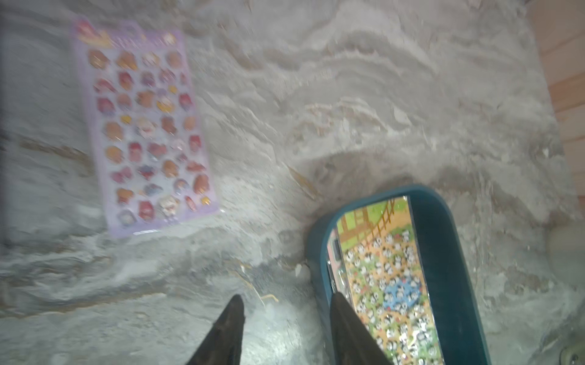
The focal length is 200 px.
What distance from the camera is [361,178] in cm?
27.0

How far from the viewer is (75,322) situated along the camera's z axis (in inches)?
6.82

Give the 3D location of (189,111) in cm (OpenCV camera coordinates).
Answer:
(-10.4, -7.4, 21.7)

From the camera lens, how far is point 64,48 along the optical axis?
0.192m

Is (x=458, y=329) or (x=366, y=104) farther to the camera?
(x=366, y=104)

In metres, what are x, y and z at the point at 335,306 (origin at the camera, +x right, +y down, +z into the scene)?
(0.020, 0.046, 0.084)

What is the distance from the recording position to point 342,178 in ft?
0.858

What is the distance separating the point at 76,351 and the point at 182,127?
0.669ft

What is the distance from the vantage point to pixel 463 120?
1.111 feet

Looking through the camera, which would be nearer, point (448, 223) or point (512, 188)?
point (448, 223)

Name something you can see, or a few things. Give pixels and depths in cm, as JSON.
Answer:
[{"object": "lilac sticker sheet", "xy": [145, 126], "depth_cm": 20.3}]

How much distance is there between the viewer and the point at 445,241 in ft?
0.733

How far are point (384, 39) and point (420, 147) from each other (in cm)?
16.1

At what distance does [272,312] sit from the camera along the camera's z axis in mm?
220

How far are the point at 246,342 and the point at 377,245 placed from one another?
166 mm

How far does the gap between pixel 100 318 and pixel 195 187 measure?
0.131 m

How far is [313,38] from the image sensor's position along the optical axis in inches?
10.65

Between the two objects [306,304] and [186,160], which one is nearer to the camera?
[186,160]
